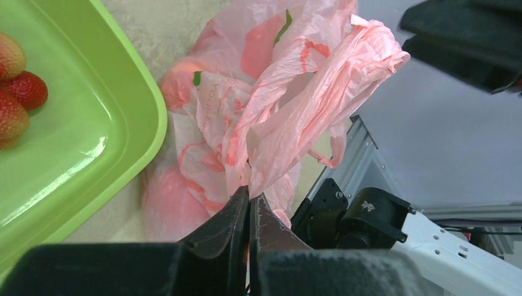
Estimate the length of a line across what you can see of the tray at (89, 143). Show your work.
True size: about 13.1 cm
Edge pixels: (22, 137), (163, 137)
Size in the image = 163 - 22 = 141 px
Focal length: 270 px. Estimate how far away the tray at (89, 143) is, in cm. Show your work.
Depth = focal length * true size / size in the image = 270 * 13.1 / 141 = 25.1 cm
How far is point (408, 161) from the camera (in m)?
0.618
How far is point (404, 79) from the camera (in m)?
0.517
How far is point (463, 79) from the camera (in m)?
0.217
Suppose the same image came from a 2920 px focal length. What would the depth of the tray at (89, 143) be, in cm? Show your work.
Depth = focal length * true size / size in the image = 2920 * 13.1 / 141 = 271.3 cm
